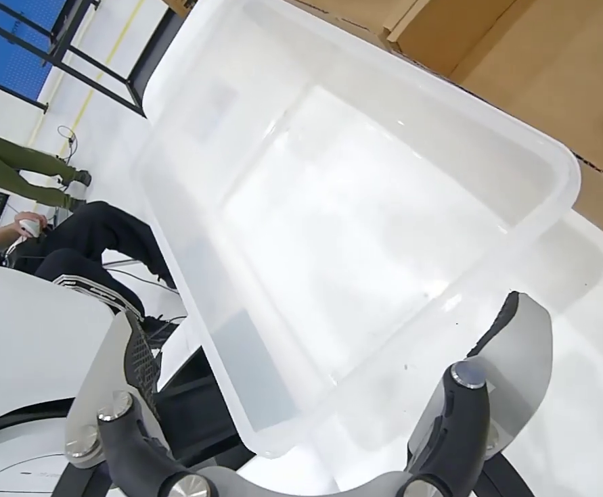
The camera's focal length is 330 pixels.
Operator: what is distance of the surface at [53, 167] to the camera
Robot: ~2.523m
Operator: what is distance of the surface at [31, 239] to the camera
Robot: ~1.085m
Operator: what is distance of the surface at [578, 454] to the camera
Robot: ~0.147m
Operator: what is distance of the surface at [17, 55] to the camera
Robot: ~3.384m
